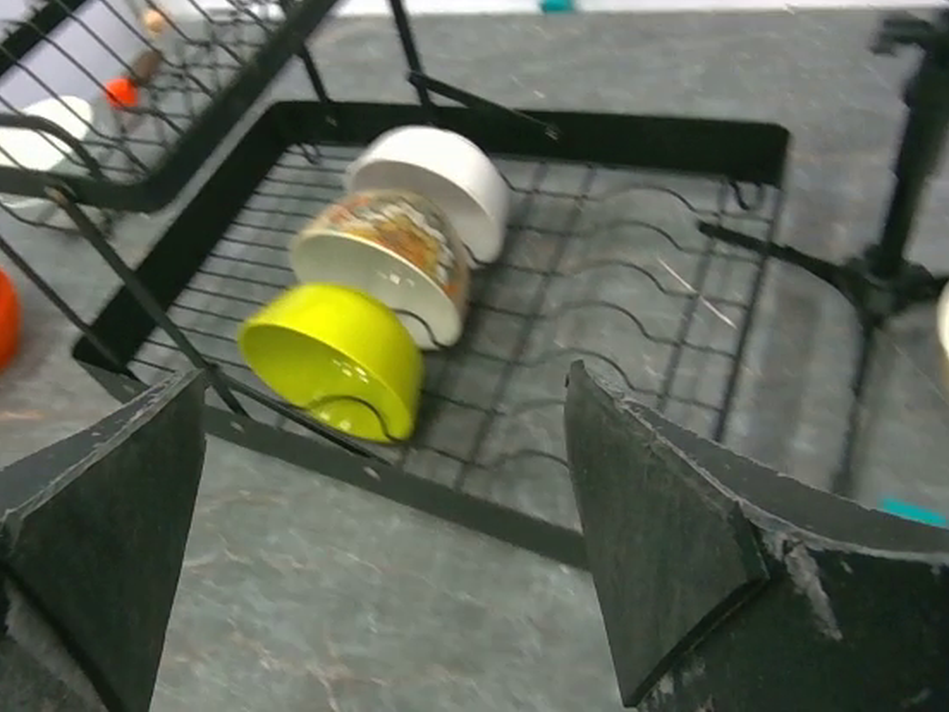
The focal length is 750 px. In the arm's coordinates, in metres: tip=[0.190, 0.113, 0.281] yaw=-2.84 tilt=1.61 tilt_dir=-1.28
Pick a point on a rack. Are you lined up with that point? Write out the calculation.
Rack: at (616, 291)
Going straight down, the gripper lands at: (565, 707)
Offset right in the image ≈ 0.070 m
Offset up in the image ≈ 0.240 m
Image right, in the arm's axes = (cos(yaw), sin(yaw)) = (cos(-2.84), sin(-2.84)) = (-0.955, -0.297)
Image up, in the arm's axes = (-sin(yaw), cos(yaw)) = (0.297, -0.955)
Move = offset right × image right + offset up × image up = 0.070 × (-0.955, -0.297) + 0.240 × (0.297, -0.955) = (0.004, -0.250) m
New position = tip + move = (0.190, 0.113) + (0.004, -0.250) = (0.194, -0.137) m
Distance to move = √(0.004² + (-0.250)²) = 0.250 m
Lined up (within 0.02 m)? 0.250 ≥ 0.02, so no
